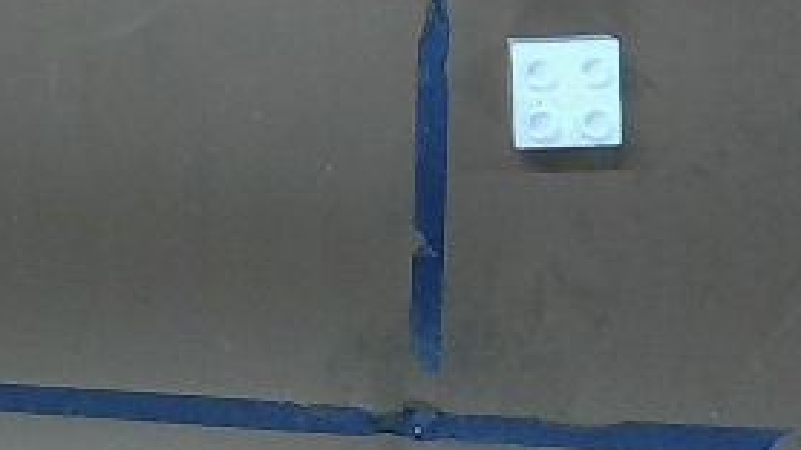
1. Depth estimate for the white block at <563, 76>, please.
15.7 inches
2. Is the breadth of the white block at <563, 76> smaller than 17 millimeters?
no
